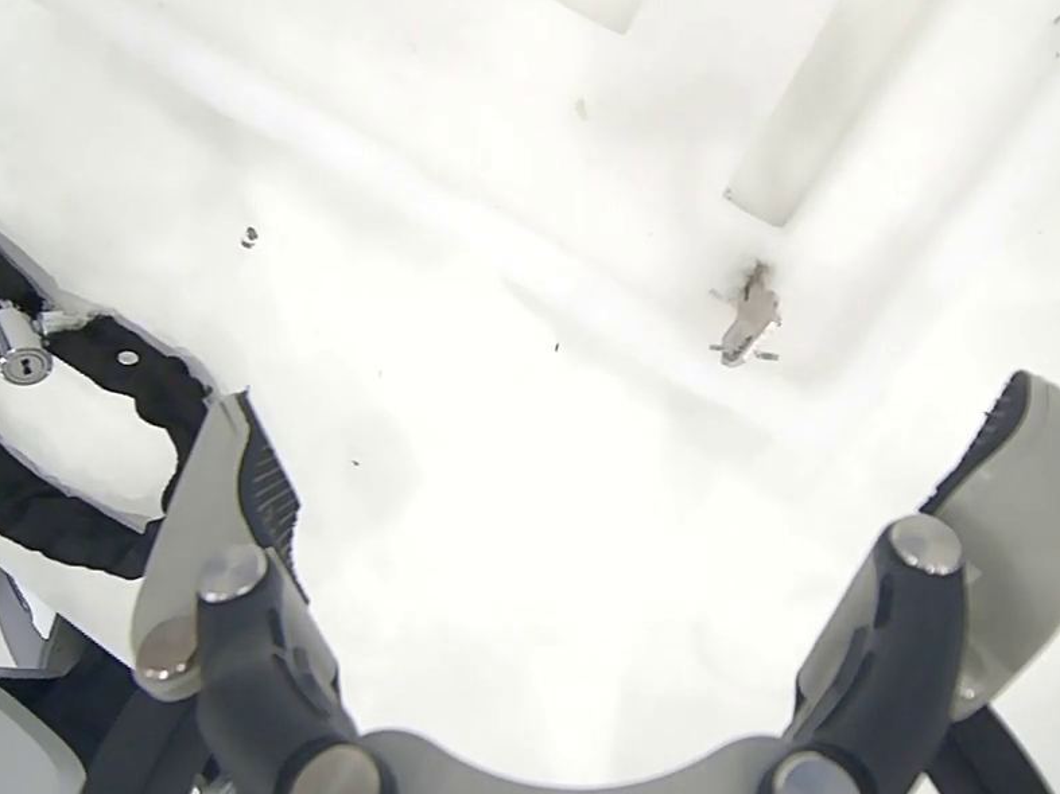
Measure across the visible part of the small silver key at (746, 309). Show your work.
Actual span: about 2.9 cm
Endpoints: (743, 362), (750, 269)
Span in the image = sqrt((750 - 743)^2 + (362 - 269)^2) = 93 px
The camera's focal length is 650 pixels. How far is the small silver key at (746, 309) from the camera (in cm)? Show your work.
Distance from the camera = focal length * actual span / span in the image = 650 * 2.9 / 93 = 20.3 cm
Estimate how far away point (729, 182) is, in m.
0.191
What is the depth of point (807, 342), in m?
0.197
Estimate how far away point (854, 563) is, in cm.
26.0
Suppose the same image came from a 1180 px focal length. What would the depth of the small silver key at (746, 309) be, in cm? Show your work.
Distance from the camera = focal length * actual span / span in the image = 1180 * 2.9 / 93 = 36.8 cm
